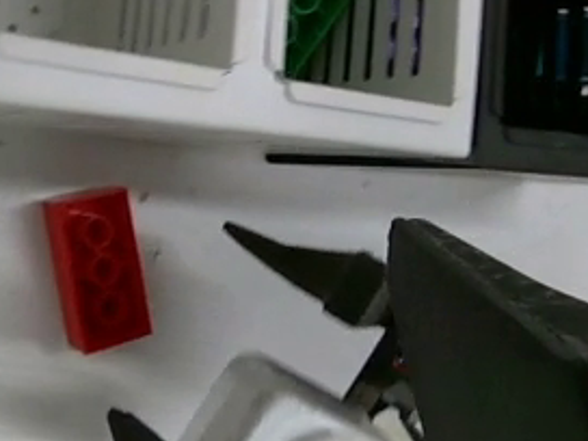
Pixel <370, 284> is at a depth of 24.1 cm.
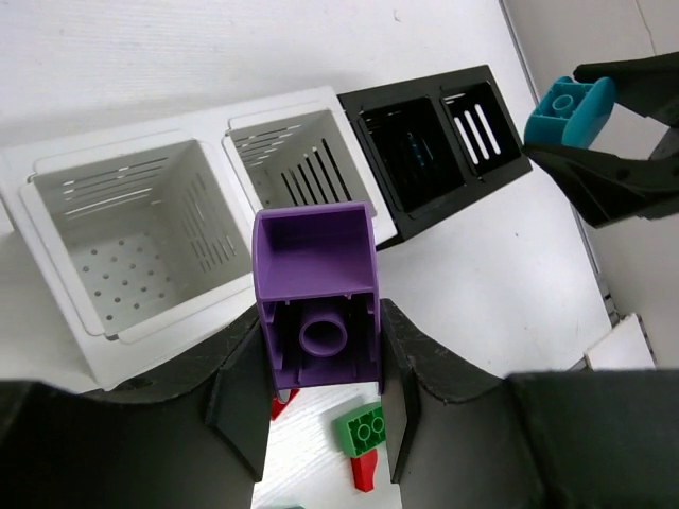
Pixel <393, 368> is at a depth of 9.2 cm.
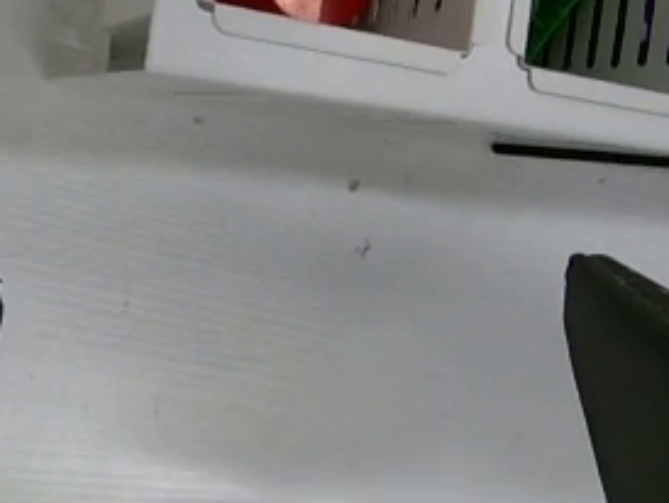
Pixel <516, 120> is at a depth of 25.9 cm.
